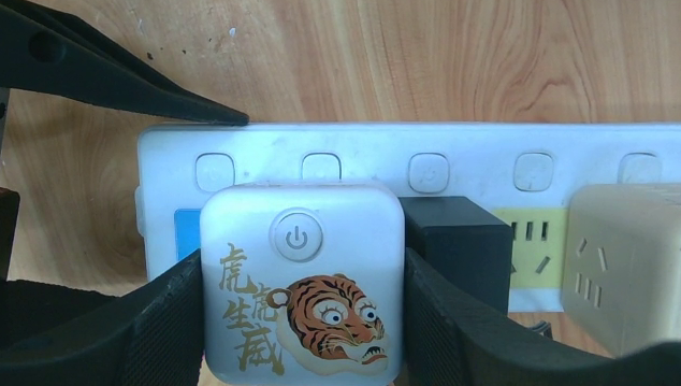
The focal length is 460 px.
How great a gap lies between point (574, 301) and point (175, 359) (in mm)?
148

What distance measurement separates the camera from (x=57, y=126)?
0.668 feet

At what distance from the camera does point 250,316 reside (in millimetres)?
123

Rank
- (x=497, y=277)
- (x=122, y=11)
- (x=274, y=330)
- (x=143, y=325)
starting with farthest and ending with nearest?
(x=122, y=11)
(x=497, y=277)
(x=274, y=330)
(x=143, y=325)

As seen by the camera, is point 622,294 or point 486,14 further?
point 486,14

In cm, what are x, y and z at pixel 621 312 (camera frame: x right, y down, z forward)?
(9.3, 4.0, 15.5)

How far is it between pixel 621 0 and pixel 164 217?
0.698ft

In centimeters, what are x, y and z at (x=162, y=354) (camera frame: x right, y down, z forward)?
(-3.9, 3.5, 9.9)

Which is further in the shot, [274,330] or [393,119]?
[393,119]

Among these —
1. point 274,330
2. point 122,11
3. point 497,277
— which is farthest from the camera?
point 122,11

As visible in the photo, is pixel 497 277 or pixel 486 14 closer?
pixel 497 277

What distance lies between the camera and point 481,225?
0.143m

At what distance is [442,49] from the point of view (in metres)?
0.204

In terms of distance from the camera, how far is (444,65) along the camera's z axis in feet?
0.672

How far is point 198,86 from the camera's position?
7.98 inches

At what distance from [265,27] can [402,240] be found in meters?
0.123

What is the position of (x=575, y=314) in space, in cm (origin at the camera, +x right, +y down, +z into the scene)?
(9.0, 4.7, 17.9)

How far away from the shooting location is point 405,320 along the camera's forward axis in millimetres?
128

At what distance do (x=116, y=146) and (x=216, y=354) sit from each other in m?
0.125

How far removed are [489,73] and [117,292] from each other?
0.201 meters

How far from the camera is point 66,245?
21.3 centimetres

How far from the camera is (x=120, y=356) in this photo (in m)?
0.080

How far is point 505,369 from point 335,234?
6.5 cm
